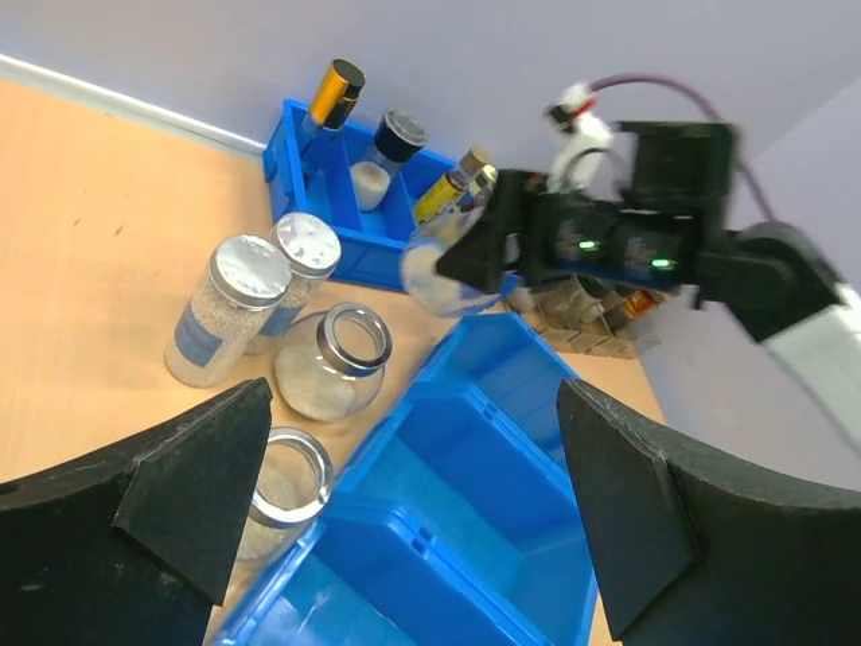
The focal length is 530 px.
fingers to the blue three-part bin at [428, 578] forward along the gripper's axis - 22 millimetres.
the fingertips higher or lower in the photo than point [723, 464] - Higher.
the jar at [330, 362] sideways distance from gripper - 83 millimetres left.
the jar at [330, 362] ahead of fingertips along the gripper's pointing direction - 181 millimetres.
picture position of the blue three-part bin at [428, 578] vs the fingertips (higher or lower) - Lower.
